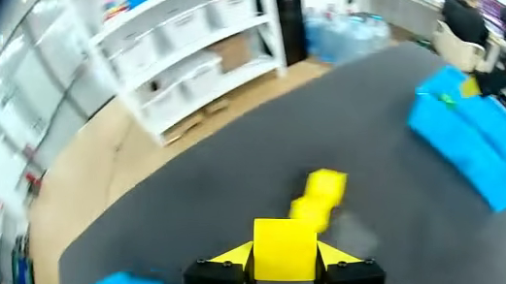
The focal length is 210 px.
### how wide the yellow cube at pixel (285, 242) is in meters?
0.032 m

### Depth reading at the yellow cube at pixel (285, 242) in meters?
0.101 m

